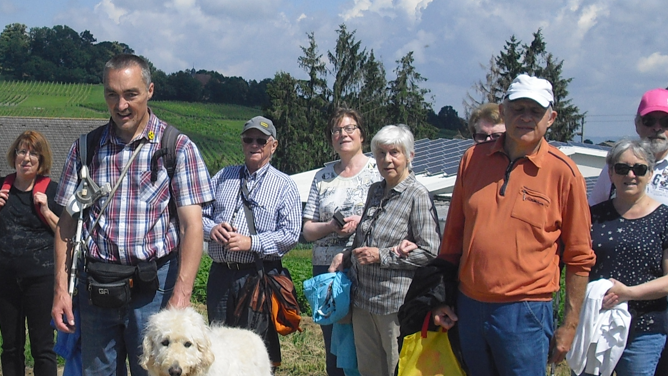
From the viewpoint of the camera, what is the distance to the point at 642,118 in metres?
6.24

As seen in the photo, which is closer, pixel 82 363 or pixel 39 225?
pixel 82 363

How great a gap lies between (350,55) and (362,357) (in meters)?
53.9

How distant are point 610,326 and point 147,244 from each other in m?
2.71

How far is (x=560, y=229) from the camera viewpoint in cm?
487

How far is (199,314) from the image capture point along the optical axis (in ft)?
15.9

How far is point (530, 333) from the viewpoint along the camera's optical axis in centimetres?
474

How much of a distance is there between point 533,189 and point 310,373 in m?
5.38

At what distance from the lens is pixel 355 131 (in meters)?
6.84

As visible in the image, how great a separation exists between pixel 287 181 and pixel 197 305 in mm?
9736

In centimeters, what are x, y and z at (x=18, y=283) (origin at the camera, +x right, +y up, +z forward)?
(-238, -72, 691)

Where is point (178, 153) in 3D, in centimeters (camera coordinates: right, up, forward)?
(-84, 19, 505)

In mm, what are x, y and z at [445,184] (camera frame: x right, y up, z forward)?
(4268, 115, 37216)

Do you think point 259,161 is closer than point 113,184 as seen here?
No

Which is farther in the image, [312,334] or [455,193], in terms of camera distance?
[312,334]

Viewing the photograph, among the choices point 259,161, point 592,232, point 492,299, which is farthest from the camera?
point 259,161

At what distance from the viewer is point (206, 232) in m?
6.50

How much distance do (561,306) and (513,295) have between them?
6944 millimetres

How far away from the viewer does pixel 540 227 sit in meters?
4.75

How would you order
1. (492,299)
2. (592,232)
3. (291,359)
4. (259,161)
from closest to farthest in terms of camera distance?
(492,299) → (592,232) → (259,161) → (291,359)

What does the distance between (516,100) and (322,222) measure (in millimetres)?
2455

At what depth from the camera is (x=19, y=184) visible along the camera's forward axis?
696 centimetres

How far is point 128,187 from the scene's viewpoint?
16.4ft
